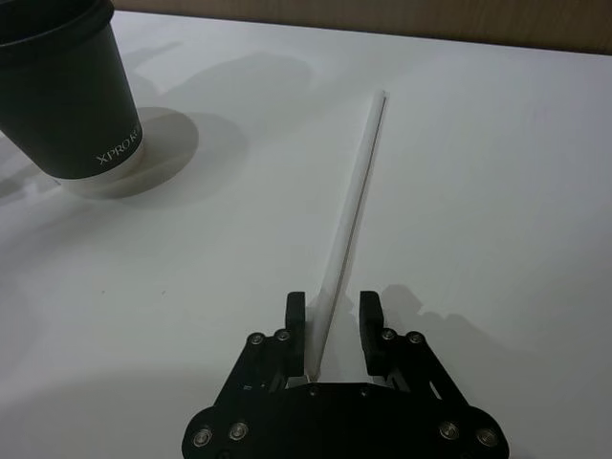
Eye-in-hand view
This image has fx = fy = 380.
[request] Are the camera and the point at (8,185) separated by more than 10cm? Reply YES or NO.
[reply] YES
[request] which is nearer, the straw at (354,201) or the cup at (67,96)
[reply] the cup
[request] Out of the point at (86,263) and the point at (350,104), which one is the farther away?
[reply] the point at (350,104)
[request] Compute the depth of the point at (444,202) in camera coordinates.
[reply] approximately 22.5cm
[request] Can you estimate how far the point at (350,104) is from the point at (162,338)?
[reply] approximately 20.6cm
[request] Of the point at (404,182) and the point at (134,412), is the latter farther from the camera? Reply YES or NO.
[reply] NO
[request] How far away from the viewer does the point at (162,338) sit?
[reply] approximately 17.8cm
